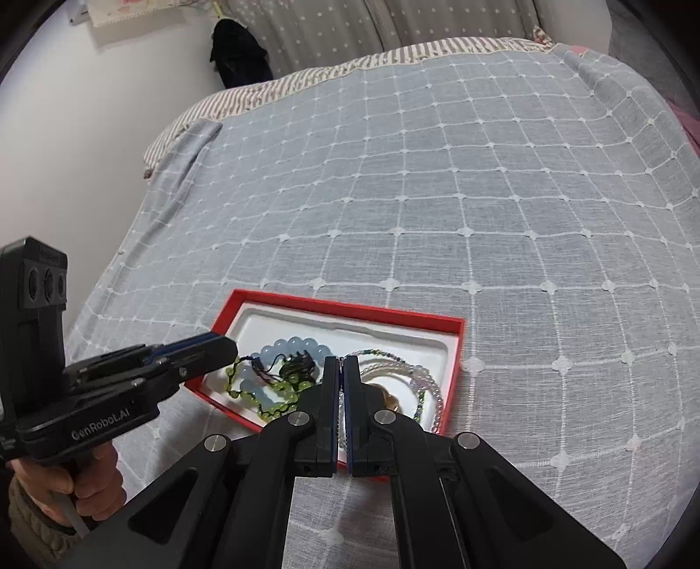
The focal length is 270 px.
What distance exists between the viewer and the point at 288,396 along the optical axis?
15.0 centimetres

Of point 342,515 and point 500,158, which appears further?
point 500,158

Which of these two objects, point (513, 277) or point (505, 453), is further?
point (513, 277)

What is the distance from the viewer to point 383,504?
132mm

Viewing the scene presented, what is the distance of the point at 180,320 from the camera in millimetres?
311

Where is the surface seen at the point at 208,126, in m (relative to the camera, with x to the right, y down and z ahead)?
(-0.421, -0.531, 0.643)

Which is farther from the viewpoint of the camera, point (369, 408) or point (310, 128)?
point (310, 128)

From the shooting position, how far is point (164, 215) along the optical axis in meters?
0.567

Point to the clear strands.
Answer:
(431,390)

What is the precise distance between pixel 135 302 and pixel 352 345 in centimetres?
46.2

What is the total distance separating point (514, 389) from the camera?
0.480 ft

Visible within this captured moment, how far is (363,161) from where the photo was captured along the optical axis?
390 mm

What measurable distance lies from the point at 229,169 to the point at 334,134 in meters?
0.291

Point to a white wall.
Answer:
[65, 152]

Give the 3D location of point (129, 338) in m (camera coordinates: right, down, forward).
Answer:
(-0.353, 0.072, 0.339)

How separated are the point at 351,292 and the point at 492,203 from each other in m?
0.186

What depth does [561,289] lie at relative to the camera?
0.170 m

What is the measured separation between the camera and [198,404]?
222 mm

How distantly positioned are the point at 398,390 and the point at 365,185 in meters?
0.291
